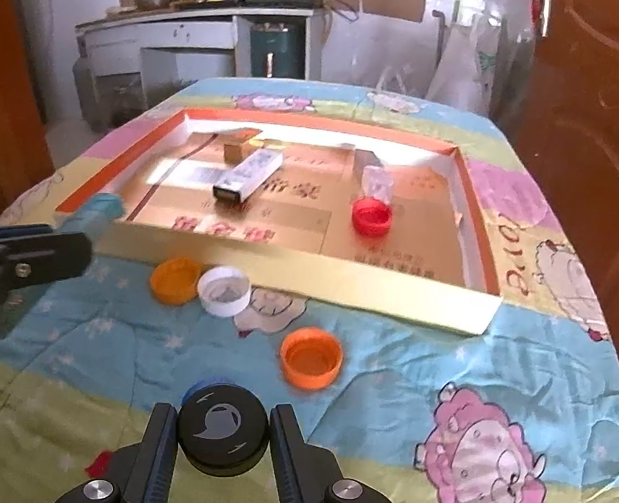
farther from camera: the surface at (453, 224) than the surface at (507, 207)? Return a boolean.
False
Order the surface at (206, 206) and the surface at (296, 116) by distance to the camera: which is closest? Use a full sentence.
In this photo, of the surface at (206, 206) and the surface at (296, 116), the one closer to the camera is the surface at (206, 206).
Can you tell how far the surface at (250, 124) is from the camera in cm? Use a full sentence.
From where the picture was taken, the surface at (250, 124) is about 40.9 centimetres away.
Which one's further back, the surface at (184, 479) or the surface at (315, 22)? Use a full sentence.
For the surface at (184, 479) versus the surface at (315, 22), the deeper object is the surface at (315, 22).
